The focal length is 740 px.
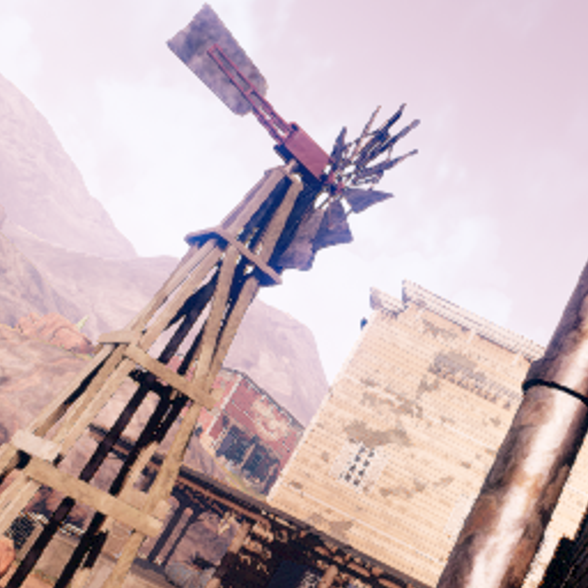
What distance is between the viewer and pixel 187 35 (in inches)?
364

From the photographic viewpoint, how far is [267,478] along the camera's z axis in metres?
57.2

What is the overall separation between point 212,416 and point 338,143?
46246 millimetres

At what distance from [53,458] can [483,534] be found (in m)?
6.66

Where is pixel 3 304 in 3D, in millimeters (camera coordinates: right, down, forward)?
(-25609, 1673, 74980)

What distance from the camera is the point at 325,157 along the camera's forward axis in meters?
9.92

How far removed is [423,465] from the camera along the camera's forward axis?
22.6 metres

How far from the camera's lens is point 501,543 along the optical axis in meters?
1.44

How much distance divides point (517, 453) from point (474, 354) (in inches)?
915

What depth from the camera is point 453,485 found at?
22.2 metres

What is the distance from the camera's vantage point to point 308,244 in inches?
379

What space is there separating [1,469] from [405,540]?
15.8 m

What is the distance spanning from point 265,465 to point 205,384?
5257cm

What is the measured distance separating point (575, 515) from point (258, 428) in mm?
38836

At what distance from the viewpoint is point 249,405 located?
188 ft

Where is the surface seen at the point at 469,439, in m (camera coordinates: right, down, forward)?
(5.72, 4.73, 22.76)

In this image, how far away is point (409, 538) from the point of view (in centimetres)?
2159

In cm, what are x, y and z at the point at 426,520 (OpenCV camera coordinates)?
(412, 705, 2179)
